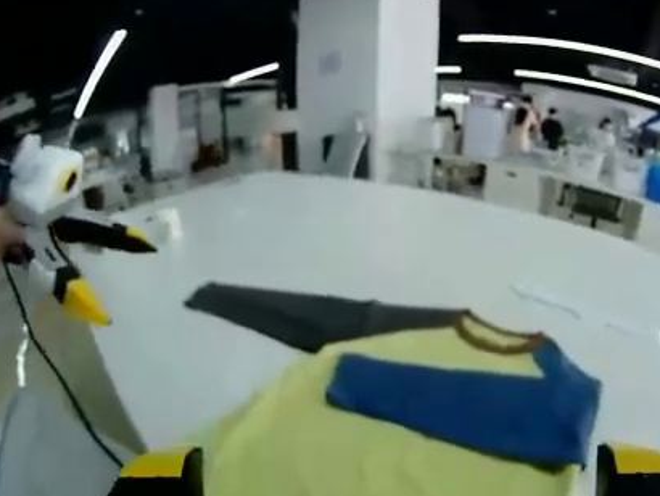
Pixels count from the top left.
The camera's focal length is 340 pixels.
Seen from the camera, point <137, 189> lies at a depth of 222 in.
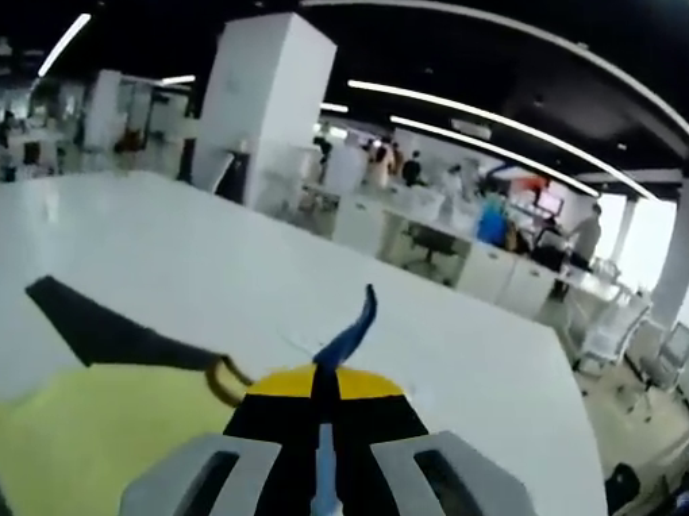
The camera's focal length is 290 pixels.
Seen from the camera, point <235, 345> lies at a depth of 18 in.
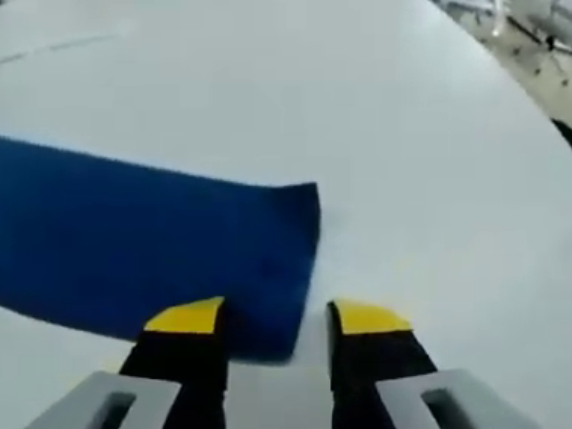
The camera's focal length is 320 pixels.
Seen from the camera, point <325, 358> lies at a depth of 5 in.
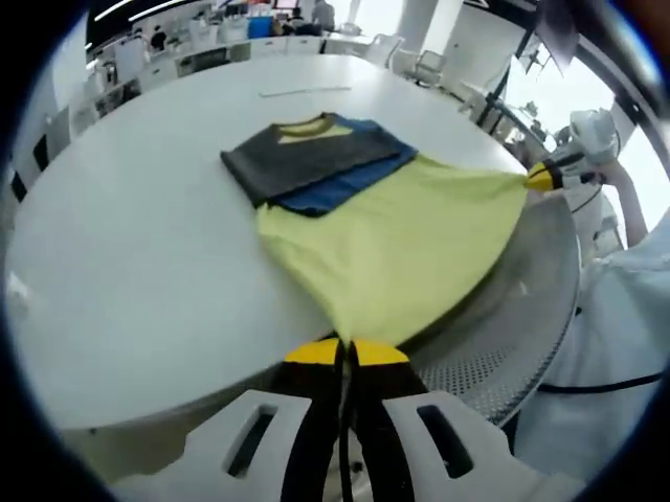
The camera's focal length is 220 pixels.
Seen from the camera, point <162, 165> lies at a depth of 11 in.
